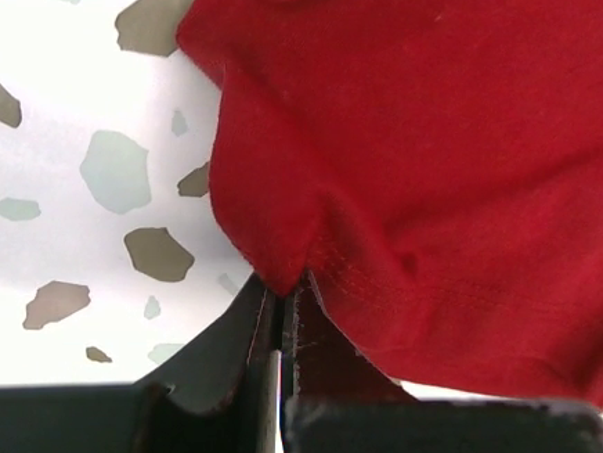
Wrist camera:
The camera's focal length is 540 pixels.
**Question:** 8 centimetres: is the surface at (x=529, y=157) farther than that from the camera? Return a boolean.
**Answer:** True

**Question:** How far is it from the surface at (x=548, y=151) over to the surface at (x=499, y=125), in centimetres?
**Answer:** 2 centimetres

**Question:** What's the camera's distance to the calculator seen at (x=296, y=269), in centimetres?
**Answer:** Calculator not found

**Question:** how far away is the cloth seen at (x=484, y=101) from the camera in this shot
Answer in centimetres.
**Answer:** 15 centimetres

